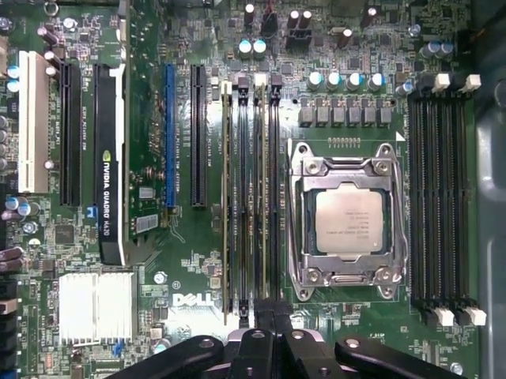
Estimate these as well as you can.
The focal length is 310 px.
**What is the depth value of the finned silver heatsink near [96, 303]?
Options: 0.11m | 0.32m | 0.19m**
0.19m

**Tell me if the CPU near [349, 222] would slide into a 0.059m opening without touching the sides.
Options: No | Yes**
Yes

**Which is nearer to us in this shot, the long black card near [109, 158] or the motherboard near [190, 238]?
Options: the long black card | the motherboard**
the long black card

